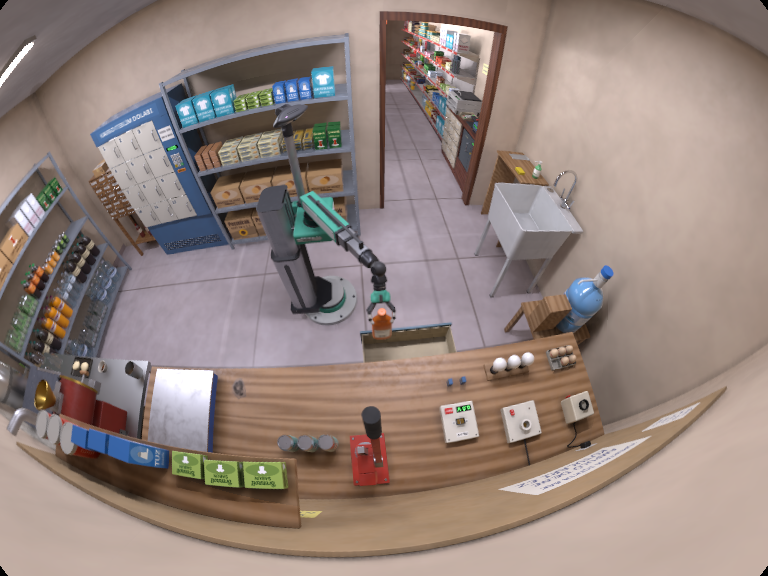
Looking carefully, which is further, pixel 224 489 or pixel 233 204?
pixel 233 204

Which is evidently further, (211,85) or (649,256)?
(211,85)

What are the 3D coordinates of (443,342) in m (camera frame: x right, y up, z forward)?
(0.359, -0.328, 1.675)

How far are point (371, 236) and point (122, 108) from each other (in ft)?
9.803

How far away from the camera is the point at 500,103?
214.0cm

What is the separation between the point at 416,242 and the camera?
9.319 ft

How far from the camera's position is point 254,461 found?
0.512m

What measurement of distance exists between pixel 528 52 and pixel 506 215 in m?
1.597

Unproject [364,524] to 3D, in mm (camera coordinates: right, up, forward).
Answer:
(-43, -521, 477)

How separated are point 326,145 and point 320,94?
44.1cm

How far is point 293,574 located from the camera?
22.5 cm

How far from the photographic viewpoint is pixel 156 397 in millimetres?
1001

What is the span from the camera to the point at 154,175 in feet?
6.223

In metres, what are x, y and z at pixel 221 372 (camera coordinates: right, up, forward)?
(-0.777, -0.404, 1.174)

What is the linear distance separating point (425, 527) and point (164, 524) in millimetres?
501

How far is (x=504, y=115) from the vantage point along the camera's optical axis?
224.6 cm

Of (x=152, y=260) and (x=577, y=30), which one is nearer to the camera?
(x=577, y=30)

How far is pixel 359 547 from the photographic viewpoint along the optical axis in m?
0.321

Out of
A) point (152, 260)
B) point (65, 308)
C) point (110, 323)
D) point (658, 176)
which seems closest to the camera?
point (658, 176)

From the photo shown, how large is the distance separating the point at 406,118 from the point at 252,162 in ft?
12.350

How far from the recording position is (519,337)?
224.1 centimetres

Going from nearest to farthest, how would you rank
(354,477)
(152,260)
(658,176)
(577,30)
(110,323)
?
(354,477) → (658,176) → (577,30) → (110,323) → (152,260)

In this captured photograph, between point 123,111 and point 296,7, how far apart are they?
1779 mm
